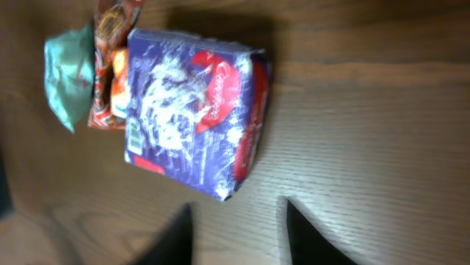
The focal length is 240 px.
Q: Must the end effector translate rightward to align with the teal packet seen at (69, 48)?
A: no
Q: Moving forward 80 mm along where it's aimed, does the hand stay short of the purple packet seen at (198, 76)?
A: yes
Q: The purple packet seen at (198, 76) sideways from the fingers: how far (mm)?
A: 26 mm to the left
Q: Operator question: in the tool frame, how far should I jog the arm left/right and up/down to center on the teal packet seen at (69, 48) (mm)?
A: 176 mm to the left and 47 mm up
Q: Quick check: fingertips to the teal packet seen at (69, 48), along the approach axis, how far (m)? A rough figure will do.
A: 0.19 m
